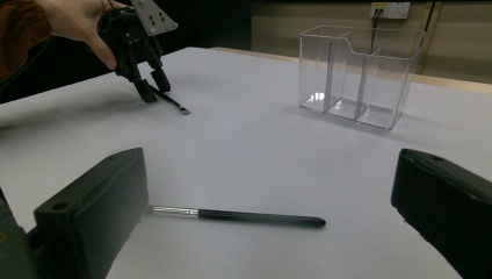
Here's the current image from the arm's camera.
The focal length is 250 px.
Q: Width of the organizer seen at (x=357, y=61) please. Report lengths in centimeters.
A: My estimate is 12.8cm.
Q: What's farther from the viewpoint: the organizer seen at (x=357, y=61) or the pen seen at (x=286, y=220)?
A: The organizer is deeper.
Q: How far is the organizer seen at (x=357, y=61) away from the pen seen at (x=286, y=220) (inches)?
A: Straight line: 7.7in.
